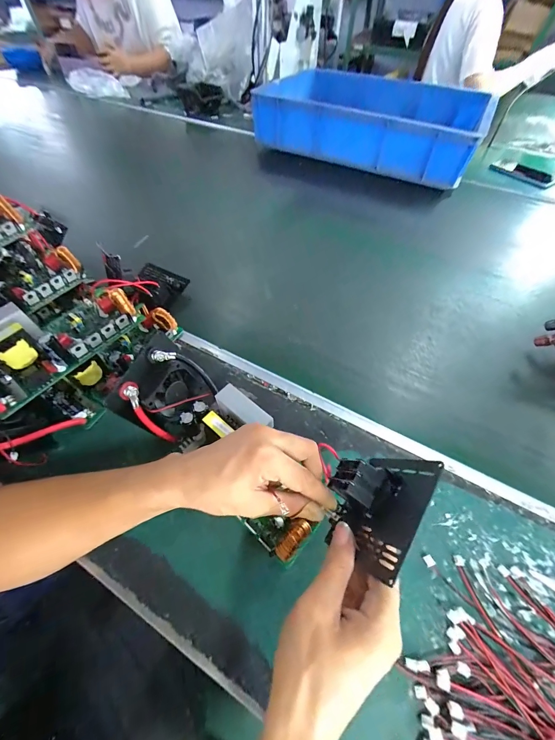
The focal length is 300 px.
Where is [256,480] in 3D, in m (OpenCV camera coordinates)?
(-0.017, 0.088, 0.237)

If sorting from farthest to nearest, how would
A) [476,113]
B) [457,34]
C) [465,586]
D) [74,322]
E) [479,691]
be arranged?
[457,34]
[476,113]
[74,322]
[465,586]
[479,691]

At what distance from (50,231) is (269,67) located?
95.9 centimetres

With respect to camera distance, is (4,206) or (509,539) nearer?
(509,539)

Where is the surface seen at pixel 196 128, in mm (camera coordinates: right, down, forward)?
(-304, -900, 1111)

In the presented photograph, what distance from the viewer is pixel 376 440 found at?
1.198ft

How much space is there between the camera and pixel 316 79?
0.895m

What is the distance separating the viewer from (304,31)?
1119 mm

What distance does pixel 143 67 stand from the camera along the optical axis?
1156mm

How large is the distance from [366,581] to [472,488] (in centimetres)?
20.0

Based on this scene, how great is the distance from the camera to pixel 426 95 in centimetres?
88.2

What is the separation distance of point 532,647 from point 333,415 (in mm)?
269

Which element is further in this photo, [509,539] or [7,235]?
[7,235]

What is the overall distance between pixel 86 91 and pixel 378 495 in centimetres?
188.0

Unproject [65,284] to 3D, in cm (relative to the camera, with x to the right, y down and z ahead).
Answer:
(-31.4, -12.7, 44.1)

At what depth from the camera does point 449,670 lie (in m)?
0.245

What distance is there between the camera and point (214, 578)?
0.943 ft

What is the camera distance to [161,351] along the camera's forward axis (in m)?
0.334

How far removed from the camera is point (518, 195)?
2.462ft

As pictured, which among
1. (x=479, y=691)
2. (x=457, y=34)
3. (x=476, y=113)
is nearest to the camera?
(x=479, y=691)

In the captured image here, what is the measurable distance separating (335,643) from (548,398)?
1.418ft

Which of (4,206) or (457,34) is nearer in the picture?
(4,206)

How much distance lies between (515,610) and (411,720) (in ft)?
0.430
